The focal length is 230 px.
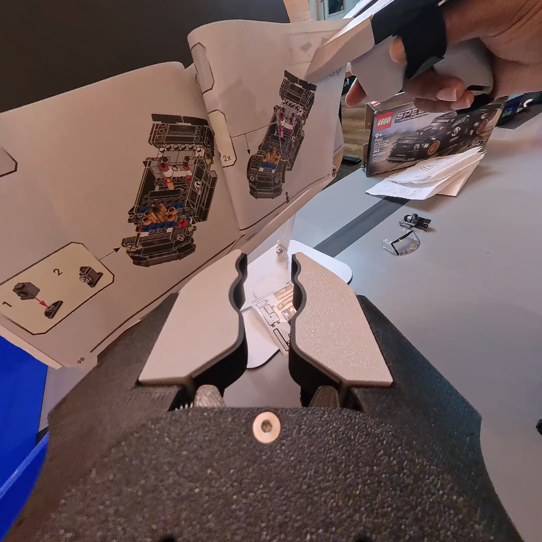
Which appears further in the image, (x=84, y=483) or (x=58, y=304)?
(x=58, y=304)

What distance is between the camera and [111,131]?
13.5 cm

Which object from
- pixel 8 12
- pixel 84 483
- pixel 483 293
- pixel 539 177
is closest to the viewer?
pixel 84 483

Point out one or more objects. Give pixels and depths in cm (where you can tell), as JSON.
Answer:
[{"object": "grey counter", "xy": [439, 293], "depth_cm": 30.0}, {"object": "white stand", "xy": [334, 268]}]

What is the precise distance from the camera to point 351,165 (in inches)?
87.56

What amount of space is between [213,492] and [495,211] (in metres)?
0.53

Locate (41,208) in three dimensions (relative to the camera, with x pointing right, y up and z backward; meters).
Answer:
(-0.121, 0.033, -0.120)

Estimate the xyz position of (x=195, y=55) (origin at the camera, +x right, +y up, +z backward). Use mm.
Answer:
(-47, 135, -142)

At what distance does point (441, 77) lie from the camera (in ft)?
0.58

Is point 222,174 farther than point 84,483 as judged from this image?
Yes

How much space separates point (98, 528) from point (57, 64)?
8.00 inches

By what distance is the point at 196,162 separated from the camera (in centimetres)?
16.6

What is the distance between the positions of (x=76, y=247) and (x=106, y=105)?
8.4 cm

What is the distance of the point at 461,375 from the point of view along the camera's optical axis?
0.23 m

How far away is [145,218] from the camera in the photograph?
152 millimetres

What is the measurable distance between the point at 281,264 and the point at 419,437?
1.166 ft

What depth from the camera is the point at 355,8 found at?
174mm

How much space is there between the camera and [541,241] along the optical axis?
1.047ft
